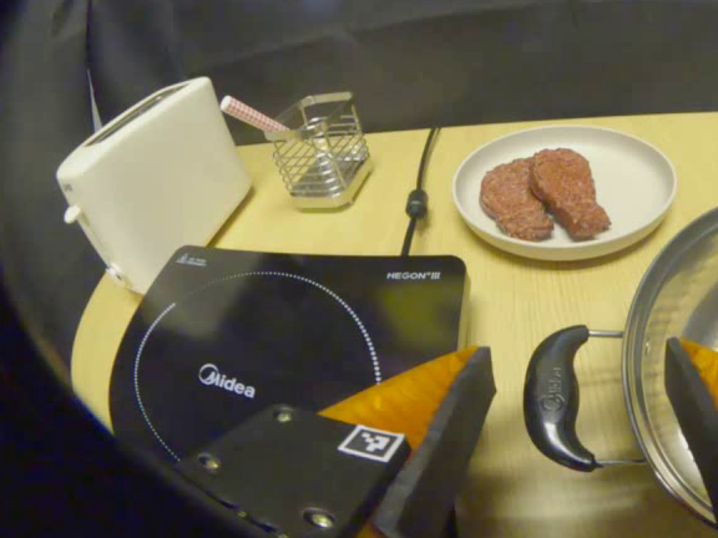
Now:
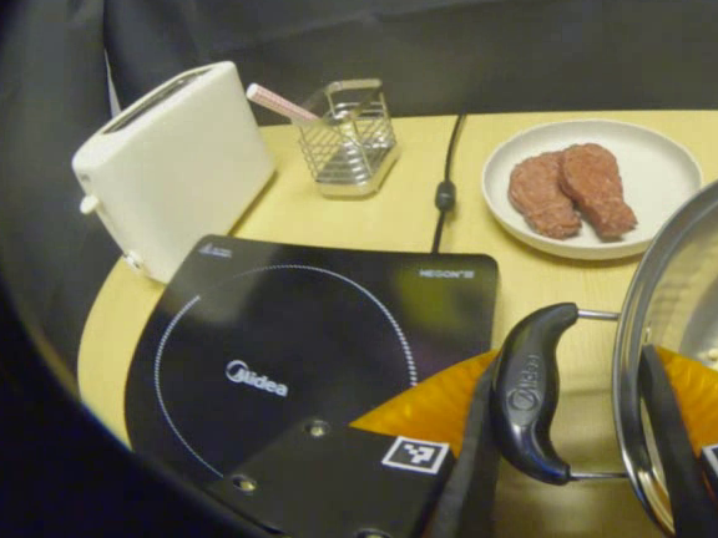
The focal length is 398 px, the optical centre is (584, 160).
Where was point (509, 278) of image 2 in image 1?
[478, 280]
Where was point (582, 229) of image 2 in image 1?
[554, 231]
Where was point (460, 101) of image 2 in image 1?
[433, 113]
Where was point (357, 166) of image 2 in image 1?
[330, 177]
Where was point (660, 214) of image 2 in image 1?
[634, 216]
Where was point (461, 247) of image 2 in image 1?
[431, 250]
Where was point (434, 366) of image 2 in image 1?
[401, 368]
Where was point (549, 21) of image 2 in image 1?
[517, 30]
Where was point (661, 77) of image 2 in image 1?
[632, 82]
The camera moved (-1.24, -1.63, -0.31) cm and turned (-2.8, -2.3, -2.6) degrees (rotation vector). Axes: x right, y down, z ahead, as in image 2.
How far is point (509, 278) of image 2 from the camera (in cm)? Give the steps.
In image 1: (478, 280)
Lens distortion: too large to triangulate
Depth: about 30.0 cm
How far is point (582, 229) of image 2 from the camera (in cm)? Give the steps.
In image 1: (554, 231)
Lens distortion: too large to triangulate
Depth: about 34.5 cm
